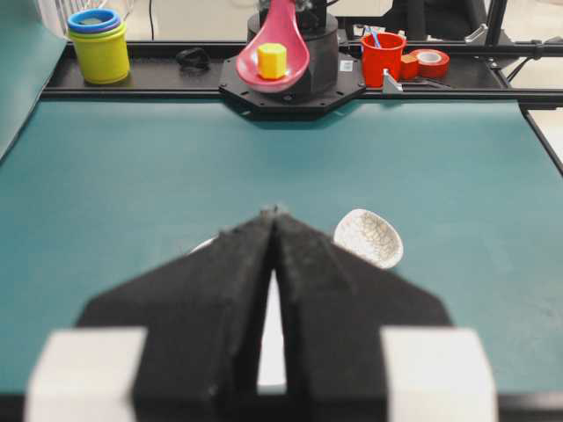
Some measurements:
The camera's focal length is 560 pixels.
Q: What's the z-distance of the red cup near (383, 58) from the camera?
A: 77.1 centimetres
Q: Depth reading at the spot at (414, 300)?
A: 6.5 centimetres
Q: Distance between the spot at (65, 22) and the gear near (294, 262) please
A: I can't see the gear here.
Q: Please report the distance between the lens and the red tape roll near (428, 62).
A: 81.3 centimetres
